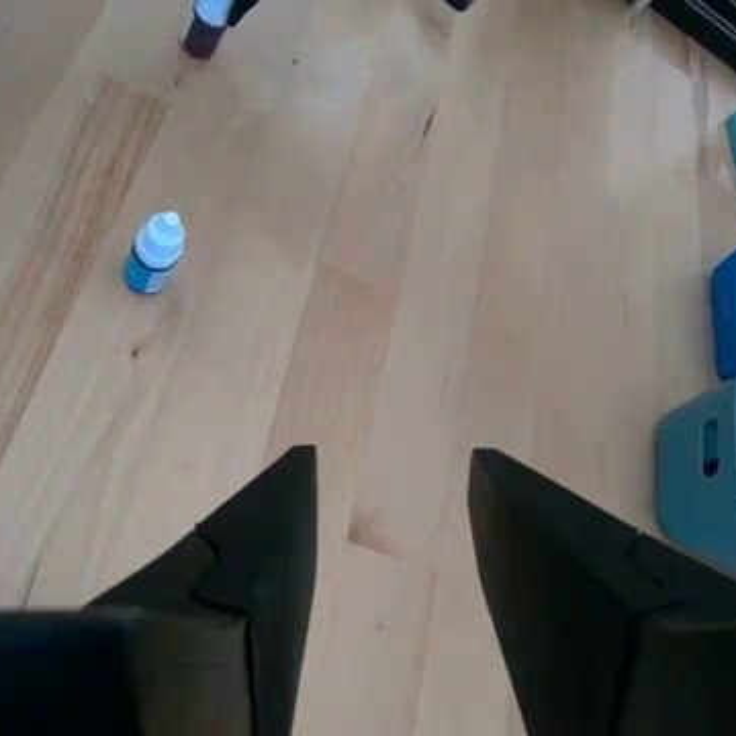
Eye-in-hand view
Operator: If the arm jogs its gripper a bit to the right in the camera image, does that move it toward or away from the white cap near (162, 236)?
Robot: Away from.
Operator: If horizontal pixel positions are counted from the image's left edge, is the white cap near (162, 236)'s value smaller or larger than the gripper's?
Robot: Smaller.
